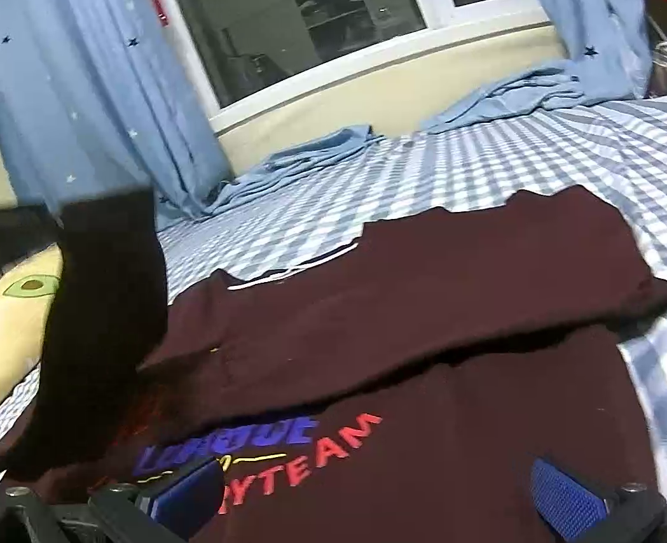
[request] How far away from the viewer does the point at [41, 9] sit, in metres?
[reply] 1.302 metres
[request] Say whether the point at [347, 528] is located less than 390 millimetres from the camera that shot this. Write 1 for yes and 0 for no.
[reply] 1
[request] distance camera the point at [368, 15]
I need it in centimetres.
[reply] 141.1 centimetres
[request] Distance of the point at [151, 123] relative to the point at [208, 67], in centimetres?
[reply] 36.3 centimetres
